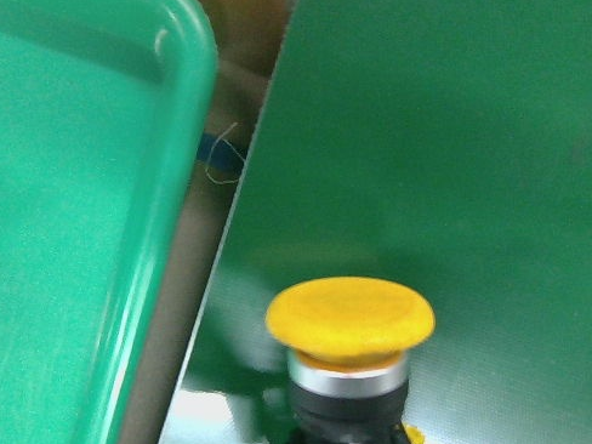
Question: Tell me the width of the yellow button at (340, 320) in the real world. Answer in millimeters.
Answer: 40 mm

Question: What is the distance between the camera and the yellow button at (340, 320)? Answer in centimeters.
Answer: 13.0 cm

